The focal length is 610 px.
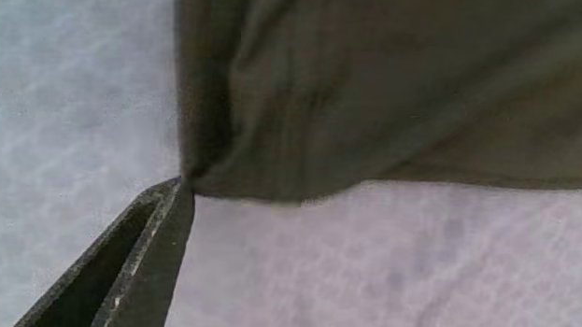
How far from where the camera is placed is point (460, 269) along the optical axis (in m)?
0.166

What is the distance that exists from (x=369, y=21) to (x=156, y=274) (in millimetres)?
72

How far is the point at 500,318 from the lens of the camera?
6.93 inches

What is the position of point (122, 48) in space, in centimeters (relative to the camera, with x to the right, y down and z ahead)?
(-3.6, -2.4, 13.9)

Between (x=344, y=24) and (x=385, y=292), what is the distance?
0.074 meters

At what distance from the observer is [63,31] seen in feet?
0.451

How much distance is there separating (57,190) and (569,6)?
0.125 metres

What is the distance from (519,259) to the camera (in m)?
0.168

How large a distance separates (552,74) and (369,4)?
0.151 feet

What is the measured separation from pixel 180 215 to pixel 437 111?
0.065 metres

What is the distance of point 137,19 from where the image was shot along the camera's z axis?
137 mm

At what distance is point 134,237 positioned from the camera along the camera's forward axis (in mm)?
107

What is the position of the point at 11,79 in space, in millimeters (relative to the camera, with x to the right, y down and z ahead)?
(-59, -17, 140)

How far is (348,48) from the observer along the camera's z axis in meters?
0.139

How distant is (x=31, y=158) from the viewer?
0.478ft

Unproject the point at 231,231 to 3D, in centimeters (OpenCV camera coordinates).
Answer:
(-1.5, 1.7, 15.5)

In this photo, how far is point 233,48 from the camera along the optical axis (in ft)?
0.455

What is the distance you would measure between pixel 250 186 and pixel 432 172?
0.149 feet
